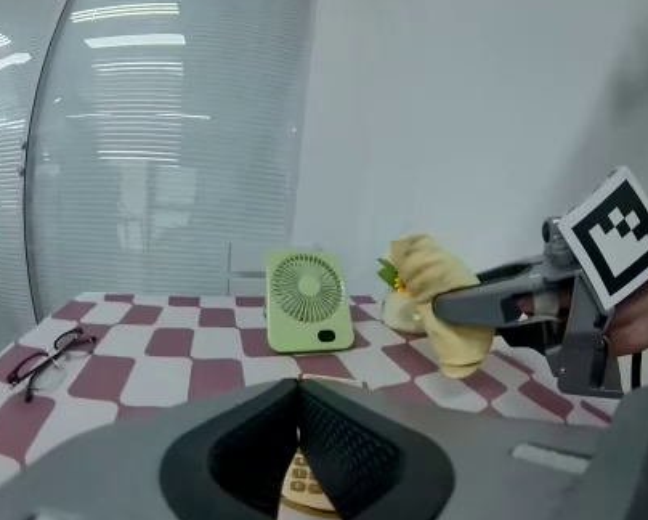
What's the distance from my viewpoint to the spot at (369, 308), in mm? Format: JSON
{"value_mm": 541}

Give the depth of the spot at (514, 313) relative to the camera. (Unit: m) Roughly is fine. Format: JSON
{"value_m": 0.15}

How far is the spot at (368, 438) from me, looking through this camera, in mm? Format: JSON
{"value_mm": 64}

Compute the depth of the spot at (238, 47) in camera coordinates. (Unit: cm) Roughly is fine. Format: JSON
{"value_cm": 70}

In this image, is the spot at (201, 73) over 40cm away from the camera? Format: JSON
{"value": true}

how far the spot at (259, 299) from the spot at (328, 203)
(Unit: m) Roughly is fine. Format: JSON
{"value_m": 0.52}

